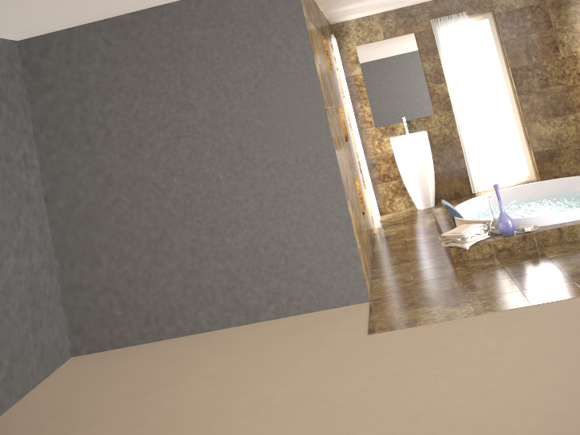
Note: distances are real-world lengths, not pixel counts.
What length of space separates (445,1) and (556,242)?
13.2 ft

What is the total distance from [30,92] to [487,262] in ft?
12.6

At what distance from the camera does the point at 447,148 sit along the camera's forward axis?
8842mm

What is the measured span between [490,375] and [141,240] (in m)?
2.86

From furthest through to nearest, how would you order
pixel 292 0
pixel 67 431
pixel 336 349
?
pixel 292 0 → pixel 336 349 → pixel 67 431

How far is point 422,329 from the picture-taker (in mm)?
4533

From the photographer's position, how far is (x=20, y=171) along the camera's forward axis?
5263 mm

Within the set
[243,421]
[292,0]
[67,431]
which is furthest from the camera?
[292,0]

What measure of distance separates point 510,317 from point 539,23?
533 centimetres

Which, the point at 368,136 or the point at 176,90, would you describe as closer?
the point at 176,90

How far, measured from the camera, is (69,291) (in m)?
5.66

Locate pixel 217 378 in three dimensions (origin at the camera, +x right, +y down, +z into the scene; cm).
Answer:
(-44, 92, 452)

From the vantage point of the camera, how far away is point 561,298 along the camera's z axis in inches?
176

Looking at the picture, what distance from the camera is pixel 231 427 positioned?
149 inches

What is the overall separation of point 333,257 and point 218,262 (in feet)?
2.86

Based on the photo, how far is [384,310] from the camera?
5061 millimetres

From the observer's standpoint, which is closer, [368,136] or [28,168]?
[28,168]

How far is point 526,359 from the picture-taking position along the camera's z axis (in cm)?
375

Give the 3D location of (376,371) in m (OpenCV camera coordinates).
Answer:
(0.46, 0.78, 4.05)

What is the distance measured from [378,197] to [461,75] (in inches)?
73.7

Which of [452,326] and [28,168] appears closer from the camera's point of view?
[452,326]

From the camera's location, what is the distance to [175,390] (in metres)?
4.49

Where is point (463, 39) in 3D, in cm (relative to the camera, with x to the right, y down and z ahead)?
(221, -220, 855)
